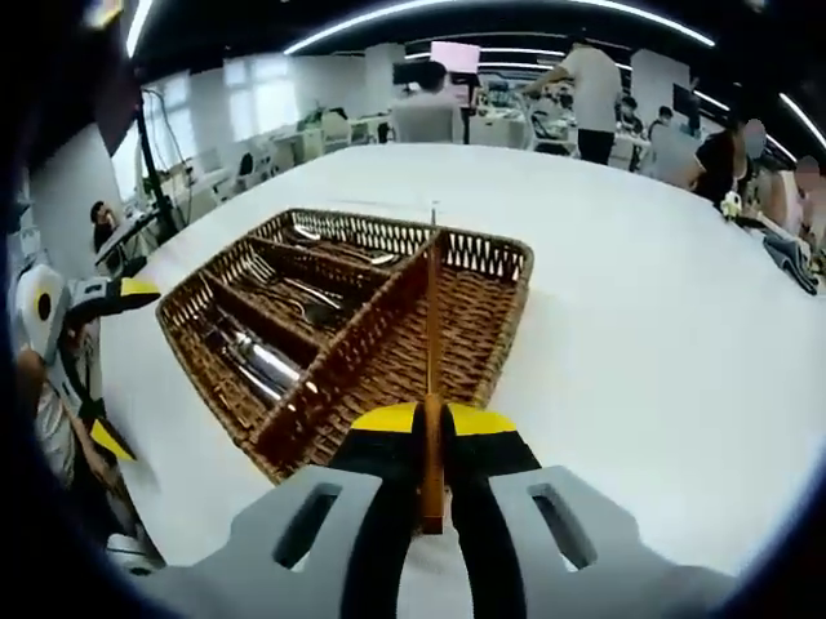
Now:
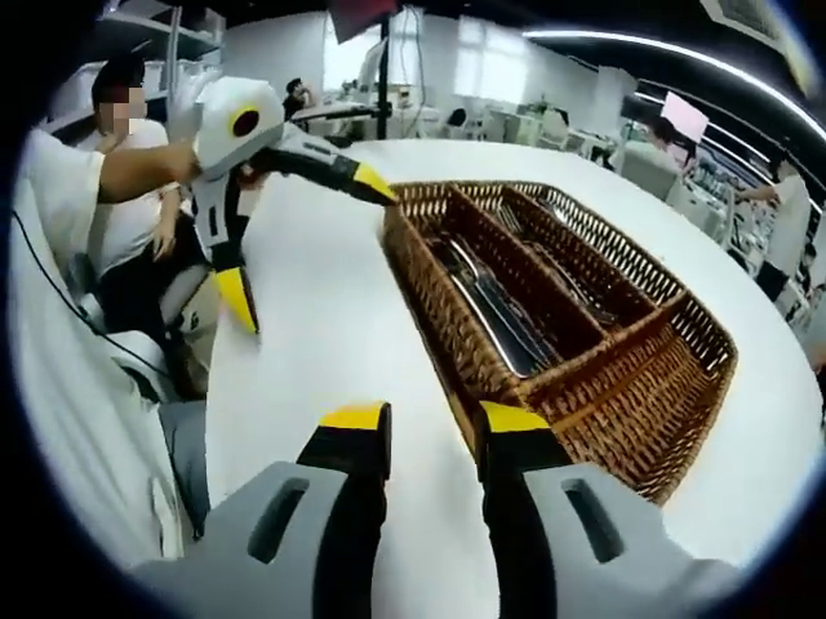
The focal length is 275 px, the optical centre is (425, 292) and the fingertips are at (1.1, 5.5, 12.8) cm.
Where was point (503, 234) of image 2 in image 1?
[236, 296]
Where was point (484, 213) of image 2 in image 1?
[225, 286]
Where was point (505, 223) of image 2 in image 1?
[258, 275]
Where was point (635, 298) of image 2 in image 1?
[373, 279]
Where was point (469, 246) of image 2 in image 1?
[235, 318]
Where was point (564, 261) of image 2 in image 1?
[315, 278]
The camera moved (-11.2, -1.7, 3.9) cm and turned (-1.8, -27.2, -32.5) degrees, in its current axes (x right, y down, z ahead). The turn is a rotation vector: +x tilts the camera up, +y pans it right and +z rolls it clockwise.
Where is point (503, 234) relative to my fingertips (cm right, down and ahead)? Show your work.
Match in image 1: (236, 296)
Lens distortion: too large to triangulate
Depth ≈ 24.9 cm
Right of the camera ≈ 7.4 cm
Down from the camera ≈ -5.6 cm
From the fingertips = (right, down, depth) − fingertips = (7.4, -5.6, 24.9) − (1.1, 5.5, 12.8) = (6.3, -11.1, 12.1) cm
If I closed now, would that point be between the fingertips? no
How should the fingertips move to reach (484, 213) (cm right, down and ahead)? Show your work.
Match in image 1: (225, 286)
Lens distortion: too large to triangulate
Depth ≈ 27.3 cm
Right of the camera ≈ 6.2 cm
Down from the camera ≈ -8.3 cm
From the fingertips = (right, down, depth) − fingertips = (6.2, -8.3, 27.3) − (1.1, 5.5, 12.8) = (5.1, -13.8, 14.5) cm
If I closed now, would that point be between the fingertips? no
